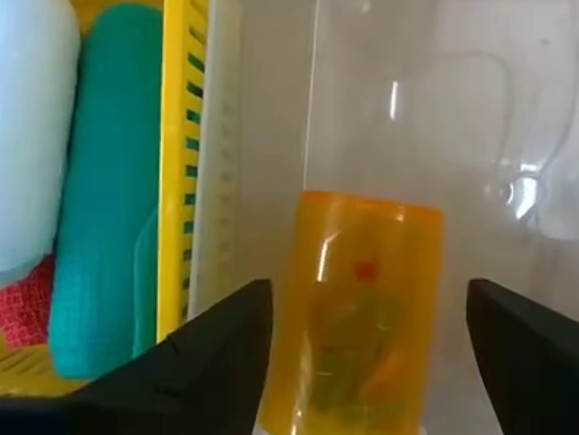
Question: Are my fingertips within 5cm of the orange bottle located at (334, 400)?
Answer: Yes

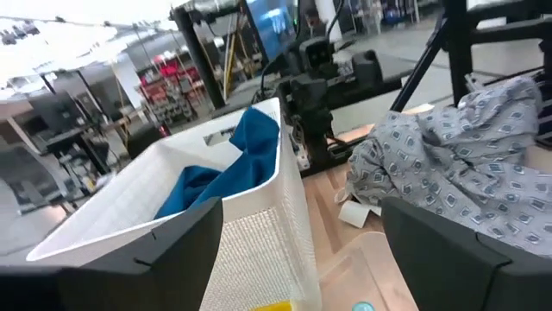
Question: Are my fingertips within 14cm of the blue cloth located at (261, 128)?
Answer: No

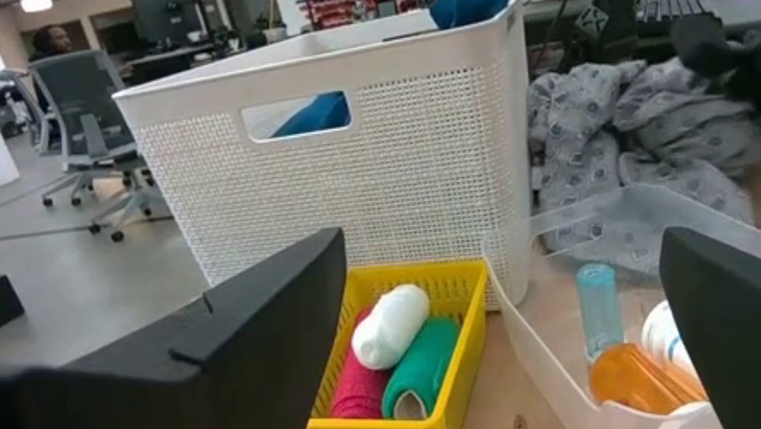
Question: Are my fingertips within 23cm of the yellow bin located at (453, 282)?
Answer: No

